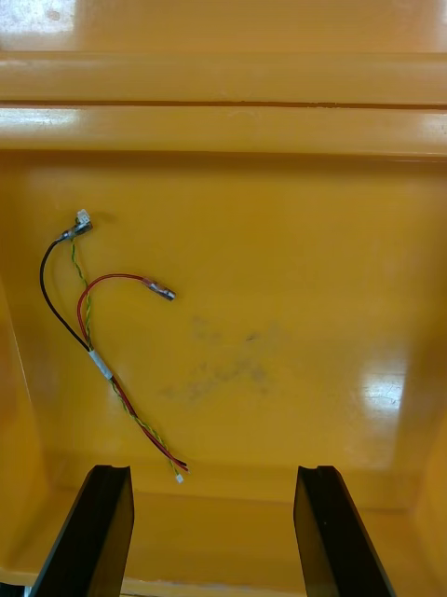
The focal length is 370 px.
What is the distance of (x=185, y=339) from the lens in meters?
0.240

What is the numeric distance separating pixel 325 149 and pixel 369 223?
0.086 meters

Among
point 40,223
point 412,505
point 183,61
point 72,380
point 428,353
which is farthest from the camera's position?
point 412,505

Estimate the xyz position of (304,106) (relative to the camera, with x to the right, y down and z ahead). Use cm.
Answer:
(3.1, -6.6, 12.6)

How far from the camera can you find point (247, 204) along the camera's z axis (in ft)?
0.667

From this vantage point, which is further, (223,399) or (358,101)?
(223,399)

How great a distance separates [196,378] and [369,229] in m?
0.144

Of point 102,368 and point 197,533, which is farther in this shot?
point 197,533

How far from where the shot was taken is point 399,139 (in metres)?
0.128

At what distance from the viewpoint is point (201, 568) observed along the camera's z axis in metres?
0.256

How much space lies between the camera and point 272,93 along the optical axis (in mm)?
125

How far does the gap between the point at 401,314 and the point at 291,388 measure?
85mm

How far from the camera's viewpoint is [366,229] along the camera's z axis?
8.06 inches

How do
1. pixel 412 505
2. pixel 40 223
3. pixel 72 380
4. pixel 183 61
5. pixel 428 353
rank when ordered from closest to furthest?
pixel 183 61
pixel 40 223
pixel 428 353
pixel 72 380
pixel 412 505

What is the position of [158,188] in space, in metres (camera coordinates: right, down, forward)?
(-0.031, -0.060, 0.203)

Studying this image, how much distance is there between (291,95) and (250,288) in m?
0.117

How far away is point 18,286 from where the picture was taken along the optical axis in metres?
0.233

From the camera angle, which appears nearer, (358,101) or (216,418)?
(358,101)

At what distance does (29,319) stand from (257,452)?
0.620 ft

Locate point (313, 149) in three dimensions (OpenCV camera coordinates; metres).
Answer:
(0.035, -0.054, 0.132)

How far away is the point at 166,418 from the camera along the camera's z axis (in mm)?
269

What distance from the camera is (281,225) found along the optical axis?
0.678 feet
